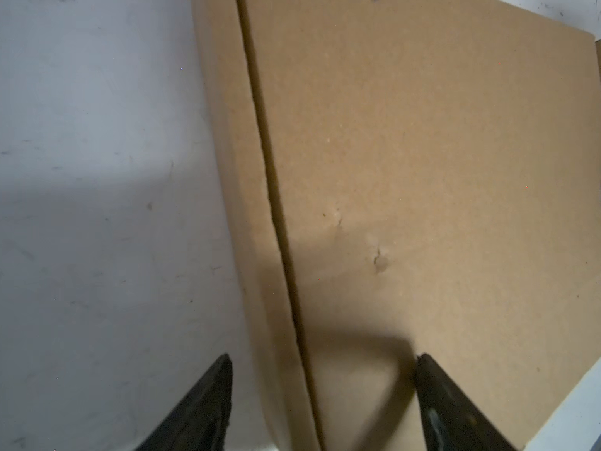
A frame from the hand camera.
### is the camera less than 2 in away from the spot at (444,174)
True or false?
False.

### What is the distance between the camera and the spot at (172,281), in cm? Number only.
11.1

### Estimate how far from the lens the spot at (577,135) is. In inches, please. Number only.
6.3

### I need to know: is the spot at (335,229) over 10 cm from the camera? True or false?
False.

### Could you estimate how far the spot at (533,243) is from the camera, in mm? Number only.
129

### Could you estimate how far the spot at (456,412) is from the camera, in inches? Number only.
2.6

